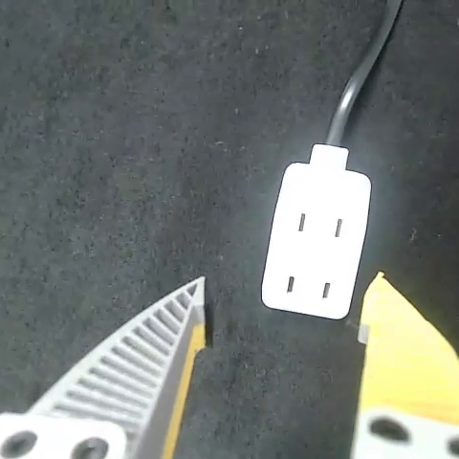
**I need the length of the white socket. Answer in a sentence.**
The maximum extent of the white socket is roughly 2.2 inches.

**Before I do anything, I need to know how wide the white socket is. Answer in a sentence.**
The true width of the white socket is 1.2 inches.

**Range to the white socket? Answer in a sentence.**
Measured from the camera, the white socket is 5.5 inches away.

